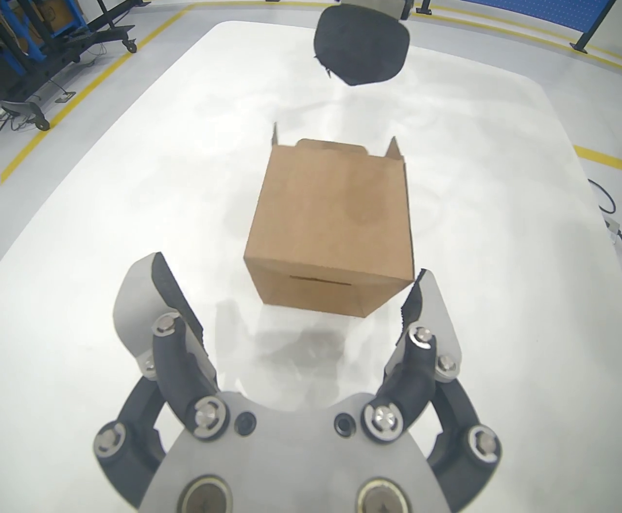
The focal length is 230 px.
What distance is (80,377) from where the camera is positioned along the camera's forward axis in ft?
0.506

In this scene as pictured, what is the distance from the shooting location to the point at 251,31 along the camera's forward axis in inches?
15.34

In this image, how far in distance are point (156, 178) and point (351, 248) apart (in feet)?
0.746

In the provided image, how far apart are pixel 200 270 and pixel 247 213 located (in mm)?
68

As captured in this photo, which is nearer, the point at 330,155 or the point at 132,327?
the point at 132,327

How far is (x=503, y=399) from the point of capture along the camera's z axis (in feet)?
0.503

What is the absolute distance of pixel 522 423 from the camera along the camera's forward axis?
14.6cm

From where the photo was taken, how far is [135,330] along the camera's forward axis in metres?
0.075

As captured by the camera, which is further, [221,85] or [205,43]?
[205,43]

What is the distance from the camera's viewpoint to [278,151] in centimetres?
13.9

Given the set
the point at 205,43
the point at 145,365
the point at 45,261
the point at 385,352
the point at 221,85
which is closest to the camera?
the point at 145,365

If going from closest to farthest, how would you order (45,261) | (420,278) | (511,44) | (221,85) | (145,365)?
1. (145,365)
2. (420,278)
3. (45,261)
4. (221,85)
5. (511,44)

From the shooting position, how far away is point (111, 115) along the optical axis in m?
1.311

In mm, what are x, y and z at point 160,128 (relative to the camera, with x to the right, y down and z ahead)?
(-167, -161, 273)

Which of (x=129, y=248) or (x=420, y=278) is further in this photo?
(x=129, y=248)

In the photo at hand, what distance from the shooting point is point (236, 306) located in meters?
0.180

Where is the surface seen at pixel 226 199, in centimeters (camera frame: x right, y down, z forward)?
(-7.0, -6.0, 22.7)

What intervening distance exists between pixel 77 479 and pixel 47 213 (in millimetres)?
236

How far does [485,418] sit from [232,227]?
0.242 metres

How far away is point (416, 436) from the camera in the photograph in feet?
0.470

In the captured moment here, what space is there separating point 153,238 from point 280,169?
145 millimetres

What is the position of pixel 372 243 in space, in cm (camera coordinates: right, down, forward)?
(3.9, -0.9, 11.9)

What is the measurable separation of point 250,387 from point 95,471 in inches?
4.36
